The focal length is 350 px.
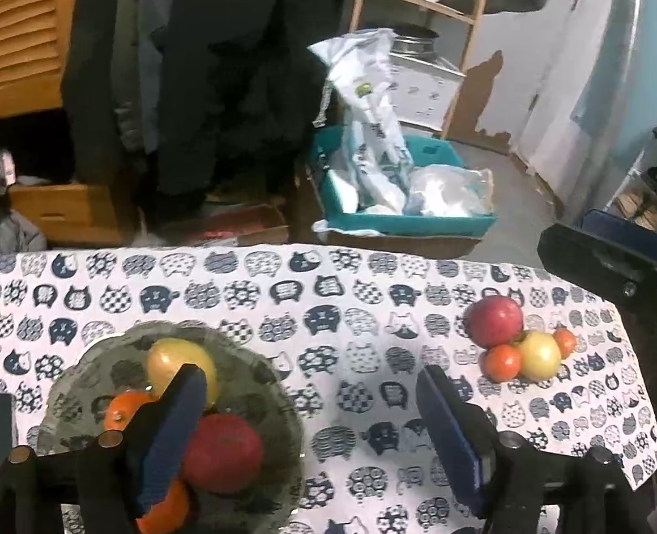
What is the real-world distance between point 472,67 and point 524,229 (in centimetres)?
82.9

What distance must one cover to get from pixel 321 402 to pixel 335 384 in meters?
0.022

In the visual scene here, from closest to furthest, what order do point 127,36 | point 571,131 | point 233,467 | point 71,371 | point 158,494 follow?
1. point 158,494
2. point 233,467
3. point 71,371
4. point 127,36
5. point 571,131

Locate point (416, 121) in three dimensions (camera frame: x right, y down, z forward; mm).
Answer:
(216, -354, 777)

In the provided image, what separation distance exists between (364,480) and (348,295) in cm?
20.6

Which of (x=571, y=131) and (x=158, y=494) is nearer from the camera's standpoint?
(x=158, y=494)

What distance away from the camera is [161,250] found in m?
0.389

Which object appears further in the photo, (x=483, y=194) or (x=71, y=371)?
(x=483, y=194)

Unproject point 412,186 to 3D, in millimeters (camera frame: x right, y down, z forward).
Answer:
(161, -152, 637)

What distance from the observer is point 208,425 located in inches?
9.58

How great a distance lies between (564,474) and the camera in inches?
2.41

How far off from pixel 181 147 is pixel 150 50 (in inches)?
6.59

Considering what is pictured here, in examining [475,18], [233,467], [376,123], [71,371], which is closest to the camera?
[233,467]

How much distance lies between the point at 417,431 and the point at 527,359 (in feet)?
0.594

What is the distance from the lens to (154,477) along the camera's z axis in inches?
2.66

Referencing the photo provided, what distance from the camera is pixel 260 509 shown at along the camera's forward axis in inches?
9.81

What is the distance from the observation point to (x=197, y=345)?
0.309 meters

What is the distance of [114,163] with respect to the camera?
518 mm

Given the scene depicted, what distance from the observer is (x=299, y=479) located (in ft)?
0.803

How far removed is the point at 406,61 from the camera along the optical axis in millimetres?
653

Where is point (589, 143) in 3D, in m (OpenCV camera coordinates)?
(1.327, -0.629, 1.305)

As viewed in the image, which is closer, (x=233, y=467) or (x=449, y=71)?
(x=233, y=467)

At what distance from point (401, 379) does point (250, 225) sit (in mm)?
548
